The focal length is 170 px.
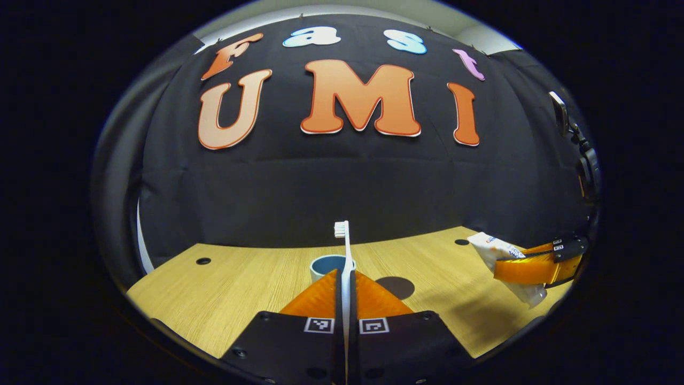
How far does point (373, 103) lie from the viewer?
443 millimetres

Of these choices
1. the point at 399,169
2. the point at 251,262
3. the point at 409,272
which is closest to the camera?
the point at 409,272

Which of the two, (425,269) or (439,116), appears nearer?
(425,269)

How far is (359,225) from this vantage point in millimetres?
552

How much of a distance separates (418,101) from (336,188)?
0.44 meters

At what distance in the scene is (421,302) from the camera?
245mm

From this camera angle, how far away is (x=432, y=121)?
19.09 inches

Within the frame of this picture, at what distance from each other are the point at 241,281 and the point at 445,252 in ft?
1.93

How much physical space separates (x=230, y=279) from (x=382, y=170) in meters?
0.56

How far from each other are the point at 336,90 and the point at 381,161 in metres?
0.29

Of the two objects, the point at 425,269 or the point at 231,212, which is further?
the point at 231,212

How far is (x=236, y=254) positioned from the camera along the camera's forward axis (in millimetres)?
463

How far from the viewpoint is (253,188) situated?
0.47 m

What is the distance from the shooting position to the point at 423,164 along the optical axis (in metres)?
0.53

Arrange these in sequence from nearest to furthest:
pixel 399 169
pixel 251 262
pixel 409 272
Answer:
pixel 409 272, pixel 251 262, pixel 399 169

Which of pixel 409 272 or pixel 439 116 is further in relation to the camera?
pixel 439 116

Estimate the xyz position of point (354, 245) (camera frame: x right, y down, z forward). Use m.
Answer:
(0.042, 0.192, 0.560)

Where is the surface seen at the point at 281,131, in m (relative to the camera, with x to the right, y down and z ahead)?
(-0.176, -0.213, 0.444)

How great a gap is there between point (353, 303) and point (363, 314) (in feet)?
0.04

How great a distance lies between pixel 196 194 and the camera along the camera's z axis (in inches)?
17.64

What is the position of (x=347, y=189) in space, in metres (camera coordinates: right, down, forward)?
(0.018, -0.021, 0.515)

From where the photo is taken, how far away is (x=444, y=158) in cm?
53.2

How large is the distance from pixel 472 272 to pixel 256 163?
0.70 metres
